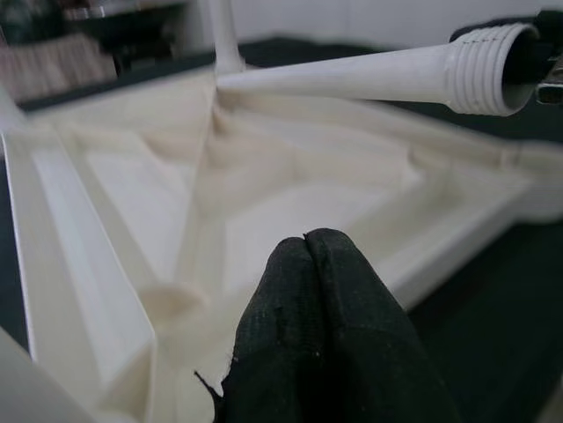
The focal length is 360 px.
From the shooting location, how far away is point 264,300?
0.067 metres

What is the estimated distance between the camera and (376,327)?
6.0 centimetres

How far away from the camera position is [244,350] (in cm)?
6.1

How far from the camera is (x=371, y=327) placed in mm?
60

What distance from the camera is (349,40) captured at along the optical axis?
880 millimetres

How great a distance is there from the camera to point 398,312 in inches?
2.53

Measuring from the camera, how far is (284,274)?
7.2cm

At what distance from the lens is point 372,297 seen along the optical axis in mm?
65
